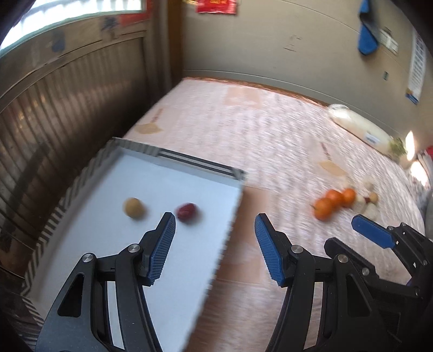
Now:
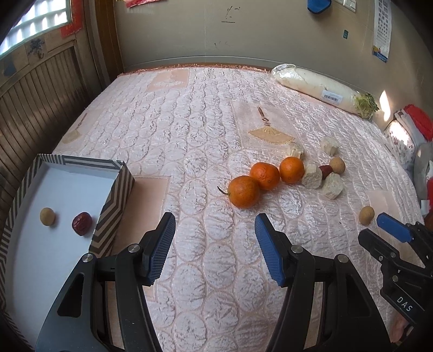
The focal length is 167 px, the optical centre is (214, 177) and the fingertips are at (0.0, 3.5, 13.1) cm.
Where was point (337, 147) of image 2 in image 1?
[373, 184]
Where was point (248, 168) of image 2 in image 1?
[320, 191]
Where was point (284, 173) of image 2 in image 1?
[345, 199]
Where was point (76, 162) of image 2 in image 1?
[178, 158]
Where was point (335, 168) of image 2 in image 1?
[372, 200]
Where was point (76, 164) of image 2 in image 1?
[176, 160]
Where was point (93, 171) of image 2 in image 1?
[197, 171]
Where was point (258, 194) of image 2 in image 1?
[330, 211]
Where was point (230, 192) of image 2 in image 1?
[317, 207]
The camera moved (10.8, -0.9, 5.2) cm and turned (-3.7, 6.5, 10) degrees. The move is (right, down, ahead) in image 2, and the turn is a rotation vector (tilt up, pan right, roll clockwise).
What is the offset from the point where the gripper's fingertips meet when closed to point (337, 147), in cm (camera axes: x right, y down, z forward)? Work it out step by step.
Same point in image 1: (373, 184)
Lens distortion: too large to triangulate
Depth by eye ≈ 21.5 cm
Right of the camera ≈ 20.2 cm
Down from the camera ≈ -4.8 cm
Offset = (right, down, depth) - fingertips = (20.2, -4.8, 21.5) - (0.0, 3.5, 13.1) = (20.2, -8.3, 8.4) cm
Is that point where the fingertips would close? no
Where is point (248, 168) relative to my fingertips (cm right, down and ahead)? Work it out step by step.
Same point in image 1: (320, 191)
Lens distortion: too large to triangulate
Depth by eye ≈ 20.6 cm
Right of the camera = (x - centre x) · depth / focal length = (248 - 214) · 20.6 / 167 = 4.2 cm
Down from the camera = (y - centre y) · depth / focal length = (168 - 177) · 20.6 / 167 = -1.1 cm
Offset = (right, down, depth) - fingertips = (4.2, -1.1, 20.6) - (0.0, 3.5, 13.1) = (4.2, -4.6, 7.5) cm
Is that point where the fingertips would close? no
